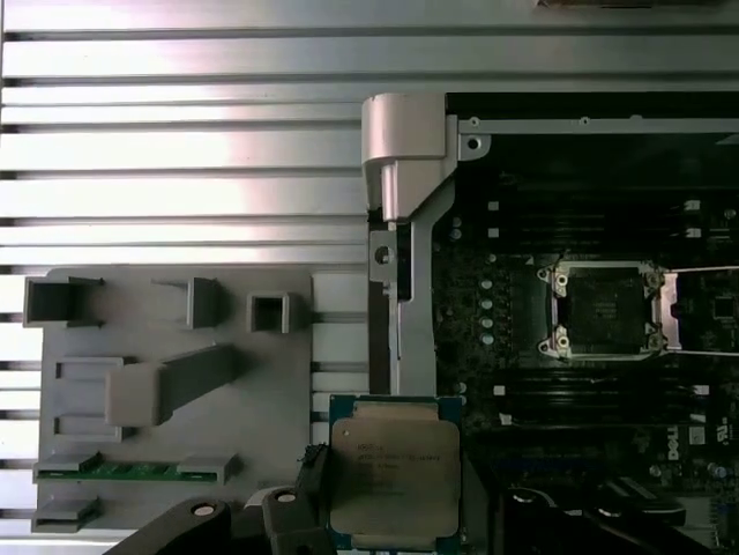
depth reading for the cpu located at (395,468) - 15.1 cm
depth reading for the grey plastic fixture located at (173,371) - 24.9 cm
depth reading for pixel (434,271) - 35.2 cm
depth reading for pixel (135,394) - 22.6 cm
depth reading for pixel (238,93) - 38.2 cm
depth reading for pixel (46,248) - 38.0 cm
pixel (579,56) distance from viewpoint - 37.8 cm
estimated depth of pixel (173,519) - 9.7 cm
